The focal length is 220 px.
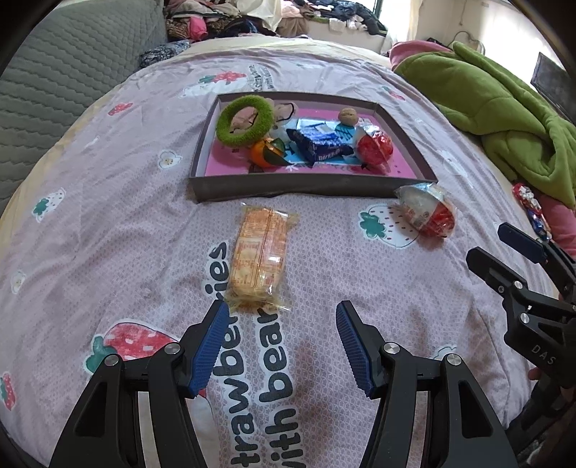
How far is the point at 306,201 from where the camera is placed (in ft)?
0.746

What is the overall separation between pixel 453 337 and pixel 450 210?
0.403 feet

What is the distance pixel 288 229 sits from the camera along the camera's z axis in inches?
8.17

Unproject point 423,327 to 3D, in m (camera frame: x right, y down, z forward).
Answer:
(0.119, 0.069, 0.155)

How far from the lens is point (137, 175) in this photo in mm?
228

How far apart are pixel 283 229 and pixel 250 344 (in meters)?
0.093

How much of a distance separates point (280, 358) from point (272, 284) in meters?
0.054

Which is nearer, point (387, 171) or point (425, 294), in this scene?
point (425, 294)

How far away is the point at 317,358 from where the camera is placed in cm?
14.2

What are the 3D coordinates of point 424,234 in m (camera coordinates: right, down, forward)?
(0.155, -0.013, 0.212)

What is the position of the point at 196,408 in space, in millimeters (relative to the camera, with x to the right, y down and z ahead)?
(-62, 115, 118)

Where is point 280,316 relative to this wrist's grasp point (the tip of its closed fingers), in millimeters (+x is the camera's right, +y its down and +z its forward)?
(-3, 18, 33)

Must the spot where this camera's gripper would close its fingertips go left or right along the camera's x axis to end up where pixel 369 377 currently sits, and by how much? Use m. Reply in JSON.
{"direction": "right", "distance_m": 0.030}

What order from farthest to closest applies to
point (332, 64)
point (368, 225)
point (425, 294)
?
point (332, 64) → point (368, 225) → point (425, 294)

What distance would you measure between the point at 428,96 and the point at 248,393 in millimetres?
887

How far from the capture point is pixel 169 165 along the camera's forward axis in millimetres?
241

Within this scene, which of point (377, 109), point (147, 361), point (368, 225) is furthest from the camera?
point (377, 109)

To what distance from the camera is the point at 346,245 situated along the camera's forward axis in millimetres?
198

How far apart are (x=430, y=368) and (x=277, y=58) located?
809 millimetres

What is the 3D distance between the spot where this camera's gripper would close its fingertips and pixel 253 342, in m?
0.046

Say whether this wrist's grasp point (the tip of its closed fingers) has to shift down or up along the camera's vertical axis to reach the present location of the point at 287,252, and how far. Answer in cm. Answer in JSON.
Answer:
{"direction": "up", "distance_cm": 3.0}

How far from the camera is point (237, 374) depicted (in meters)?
0.134

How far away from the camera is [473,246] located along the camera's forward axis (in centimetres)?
21.0

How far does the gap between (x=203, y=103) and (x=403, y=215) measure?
0.391 meters

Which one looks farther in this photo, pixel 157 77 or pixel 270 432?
pixel 157 77

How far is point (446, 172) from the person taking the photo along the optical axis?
287 millimetres
